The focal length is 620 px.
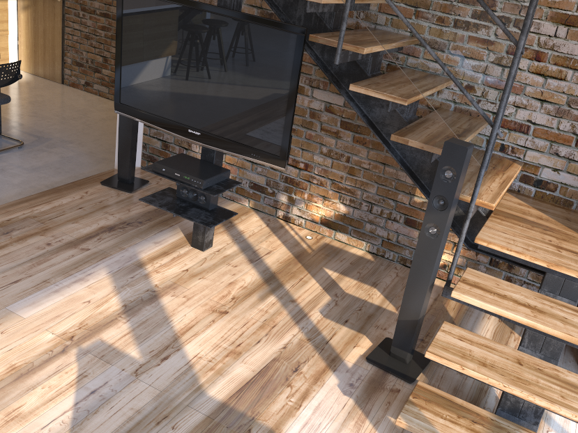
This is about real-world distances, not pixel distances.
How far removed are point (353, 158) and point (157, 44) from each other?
1.47 meters

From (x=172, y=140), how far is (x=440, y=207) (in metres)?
2.64

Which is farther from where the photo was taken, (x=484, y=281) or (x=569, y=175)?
(x=569, y=175)

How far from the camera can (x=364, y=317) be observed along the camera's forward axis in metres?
3.54

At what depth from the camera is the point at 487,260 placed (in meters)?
3.90

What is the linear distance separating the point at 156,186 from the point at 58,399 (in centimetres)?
237

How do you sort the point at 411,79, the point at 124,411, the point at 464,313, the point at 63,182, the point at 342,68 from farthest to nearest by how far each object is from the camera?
the point at 63,182, the point at 464,313, the point at 342,68, the point at 411,79, the point at 124,411

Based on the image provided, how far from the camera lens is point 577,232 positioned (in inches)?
127

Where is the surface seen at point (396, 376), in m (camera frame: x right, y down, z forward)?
(0.54, 0.80, 3.08)

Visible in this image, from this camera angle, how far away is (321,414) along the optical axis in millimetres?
2761

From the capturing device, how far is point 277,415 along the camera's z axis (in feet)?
8.91

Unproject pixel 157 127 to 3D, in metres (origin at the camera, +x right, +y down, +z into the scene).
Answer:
(-0.77, -0.53, 3.65)

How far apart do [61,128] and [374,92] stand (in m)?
4.20

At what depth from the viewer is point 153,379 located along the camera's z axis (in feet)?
9.21

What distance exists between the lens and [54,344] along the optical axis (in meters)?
2.91

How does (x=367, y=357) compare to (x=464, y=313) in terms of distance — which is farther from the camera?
(x=464, y=313)

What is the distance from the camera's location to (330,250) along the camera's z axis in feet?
13.9

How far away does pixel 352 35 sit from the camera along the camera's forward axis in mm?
3307

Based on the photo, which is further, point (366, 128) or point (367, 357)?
point (366, 128)

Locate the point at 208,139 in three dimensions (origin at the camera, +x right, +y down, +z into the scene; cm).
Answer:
(-45, -43, 349)

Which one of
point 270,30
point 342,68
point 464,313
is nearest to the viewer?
point 270,30

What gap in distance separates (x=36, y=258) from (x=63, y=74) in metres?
4.68

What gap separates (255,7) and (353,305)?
2.09 metres
